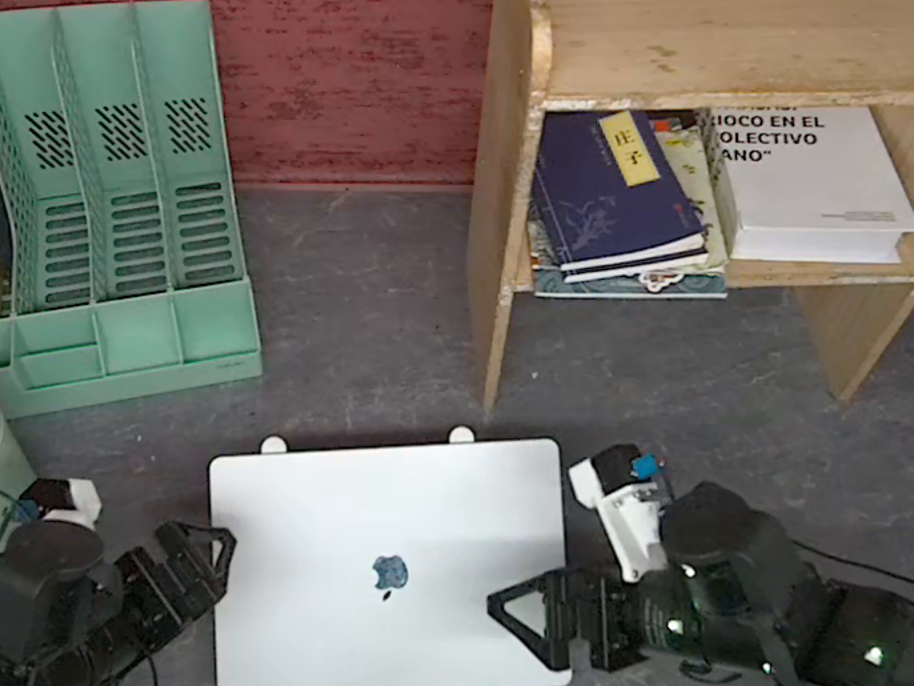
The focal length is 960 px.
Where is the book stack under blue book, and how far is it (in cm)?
(709, 280), 86.3 cm
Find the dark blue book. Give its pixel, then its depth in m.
(612, 203), 0.888 m
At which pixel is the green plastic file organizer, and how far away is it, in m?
(99, 140), 1.165 m
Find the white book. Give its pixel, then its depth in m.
(801, 183), 0.894 m
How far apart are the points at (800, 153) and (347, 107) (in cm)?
51.6
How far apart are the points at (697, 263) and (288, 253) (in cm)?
50.3
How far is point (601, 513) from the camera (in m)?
0.684
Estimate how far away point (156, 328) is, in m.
1.023
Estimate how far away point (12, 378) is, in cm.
96.9
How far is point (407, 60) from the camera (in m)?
1.115
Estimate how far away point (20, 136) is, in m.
1.135
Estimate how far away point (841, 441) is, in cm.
101.5
